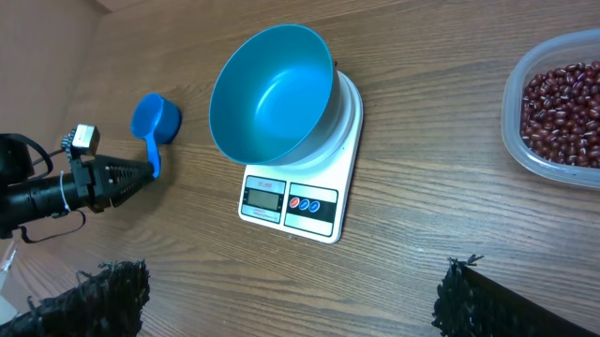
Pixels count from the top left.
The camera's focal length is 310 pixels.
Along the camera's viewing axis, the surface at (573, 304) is 10 in out.
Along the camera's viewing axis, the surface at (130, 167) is 19 in out.
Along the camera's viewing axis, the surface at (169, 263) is 19 in out.
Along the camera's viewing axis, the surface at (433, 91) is 14 in out.
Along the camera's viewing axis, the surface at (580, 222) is 10 in out.
